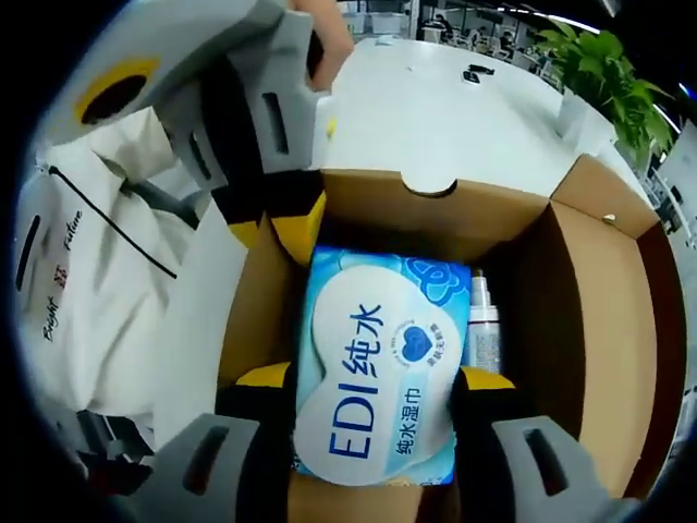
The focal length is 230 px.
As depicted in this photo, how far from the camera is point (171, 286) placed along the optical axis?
17.9 cm

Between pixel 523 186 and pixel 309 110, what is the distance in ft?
0.92

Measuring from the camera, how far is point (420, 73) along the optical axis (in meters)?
0.43

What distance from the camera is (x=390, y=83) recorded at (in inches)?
14.85

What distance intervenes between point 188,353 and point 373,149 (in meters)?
0.30

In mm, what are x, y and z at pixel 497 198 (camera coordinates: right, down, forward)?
(70, -36, 105)

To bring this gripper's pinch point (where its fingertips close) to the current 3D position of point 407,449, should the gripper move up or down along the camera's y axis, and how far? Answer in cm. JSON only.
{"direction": "down", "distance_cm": 2.8}

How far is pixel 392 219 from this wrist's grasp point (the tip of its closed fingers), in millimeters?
82

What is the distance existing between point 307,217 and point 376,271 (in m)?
0.04

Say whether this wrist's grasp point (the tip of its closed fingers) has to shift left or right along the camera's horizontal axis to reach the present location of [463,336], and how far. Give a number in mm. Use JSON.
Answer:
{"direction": "right", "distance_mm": 37}

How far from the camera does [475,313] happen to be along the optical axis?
0.13 meters

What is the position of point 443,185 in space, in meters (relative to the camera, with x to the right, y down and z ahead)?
(0.083, -0.086, 0.227)

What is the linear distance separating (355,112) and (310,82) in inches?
11.75

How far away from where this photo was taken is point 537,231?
0.11m

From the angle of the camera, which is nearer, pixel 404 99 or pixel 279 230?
pixel 279 230

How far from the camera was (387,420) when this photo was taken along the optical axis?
0.08 m

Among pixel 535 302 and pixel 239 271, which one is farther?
pixel 239 271

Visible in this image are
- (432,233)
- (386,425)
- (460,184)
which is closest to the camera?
(386,425)

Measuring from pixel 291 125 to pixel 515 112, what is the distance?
54.7 centimetres

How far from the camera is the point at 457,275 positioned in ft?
0.41

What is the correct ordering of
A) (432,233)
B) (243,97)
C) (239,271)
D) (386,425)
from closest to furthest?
1. (243,97)
2. (386,425)
3. (432,233)
4. (239,271)

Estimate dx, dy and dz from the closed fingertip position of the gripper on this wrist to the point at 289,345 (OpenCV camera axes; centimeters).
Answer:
(-5.9, -0.6, 0.1)

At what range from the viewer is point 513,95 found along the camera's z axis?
0.42 metres

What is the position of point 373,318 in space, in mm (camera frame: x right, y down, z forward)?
(3, 25, 105)

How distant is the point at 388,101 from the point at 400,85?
0.365ft

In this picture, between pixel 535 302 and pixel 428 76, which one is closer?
pixel 535 302

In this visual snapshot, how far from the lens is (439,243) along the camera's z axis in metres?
0.14
